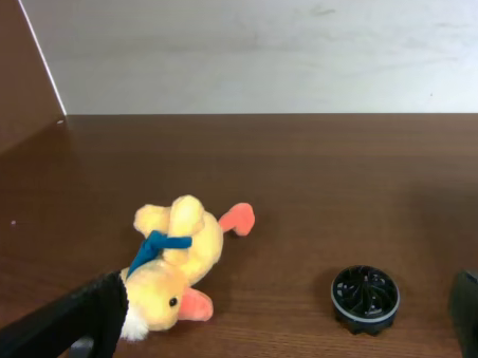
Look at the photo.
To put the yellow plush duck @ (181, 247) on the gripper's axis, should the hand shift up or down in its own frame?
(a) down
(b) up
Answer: a
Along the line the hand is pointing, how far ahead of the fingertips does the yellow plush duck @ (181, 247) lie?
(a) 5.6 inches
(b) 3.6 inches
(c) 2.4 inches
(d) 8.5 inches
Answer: a
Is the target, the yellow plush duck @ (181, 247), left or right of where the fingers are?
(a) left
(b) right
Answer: a
